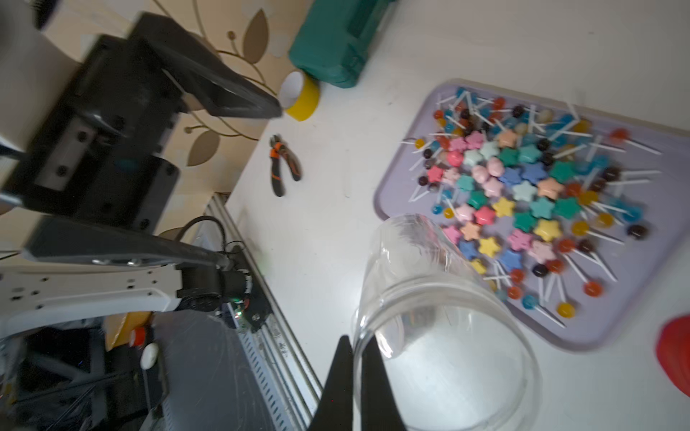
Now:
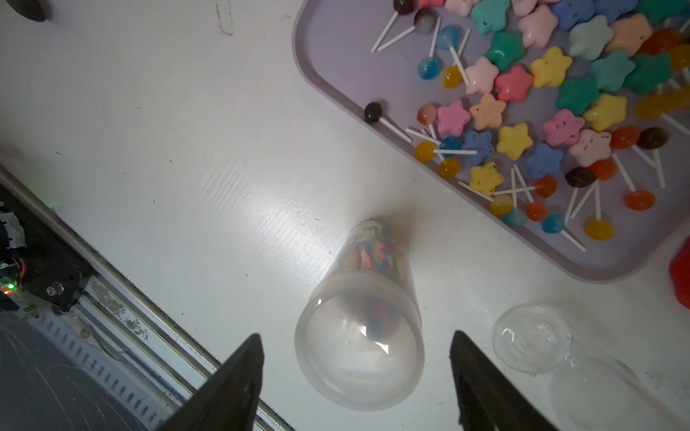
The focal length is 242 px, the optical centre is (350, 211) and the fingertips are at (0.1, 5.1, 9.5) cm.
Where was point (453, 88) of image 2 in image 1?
[450, 218]
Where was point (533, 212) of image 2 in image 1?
[511, 292]
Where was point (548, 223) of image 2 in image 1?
[524, 301]
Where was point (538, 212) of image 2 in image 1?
[514, 293]
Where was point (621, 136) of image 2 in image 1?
[562, 245]
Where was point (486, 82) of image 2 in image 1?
[467, 215]
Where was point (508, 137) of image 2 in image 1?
[483, 244]
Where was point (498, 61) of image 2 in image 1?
[473, 205]
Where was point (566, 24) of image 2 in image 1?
[508, 186]
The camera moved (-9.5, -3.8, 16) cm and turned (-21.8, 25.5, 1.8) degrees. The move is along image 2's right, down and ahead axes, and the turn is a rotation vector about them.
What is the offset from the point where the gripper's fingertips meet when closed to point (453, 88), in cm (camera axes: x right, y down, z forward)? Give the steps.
In image 1: (450, 218)
Lens distortion: small
Corrected for the turn = (450, 218) rotated by (21.8, -25.5, -1.8) degrees = (337, 122)
Parallax in x = 337 - 453 = -116 px
Pixels from centre = 337 - 350 = -13 px
Depth = (focal length × move right - pixels from centre × move ahead) / parallax = (242 × (-9.5) - (-13) × 16) / (-116) = (-2299 - (-208)) / (-116) = -2091 / (-116) = 18.0 cm
Right of the camera ≈ 7.6 cm
Down from the camera ≈ -8.5 cm
Offset = (right, down, depth) - fingertips = (7.6, -8.5, 18.0) - (0.1, 5.1, 9.5) = (7.5, -13.6, 8.5) cm
If I closed now, would that point be between the fingertips? no
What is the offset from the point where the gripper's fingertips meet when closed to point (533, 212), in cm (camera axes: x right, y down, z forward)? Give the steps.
In image 1: (511, 292)
Lens distortion: small
Corrected for the turn = (511, 292) rotated by (21.8, -25.5, -1.8) degrees = (381, 188)
Parallax in x = 381 - 533 = -152 px
Pixels from centre = 381 - 350 = 31 px
Depth = (focal length × move right - pixels from centre × move ahead) / parallax = (242 × (-9.5) - 31 × 16) / (-152) = (-2299 - 496) / (-152) = -2795 / (-152) = 18.4 cm
Right of the camera = (x - centre x) × depth / focal length = (533 - 350) × 18.4 / 242 = 13.9 cm
Down from the camera = (y - centre y) × depth / focal length = (212 - 211) × 18.4 / 242 = 0.1 cm
Offset = (right, down, depth) - fingertips = (13.9, 0.1, 18.4) - (0.1, 5.1, 9.5) = (13.8, -5.0, 8.9) cm
If I closed now, would that point be between the fingertips? no
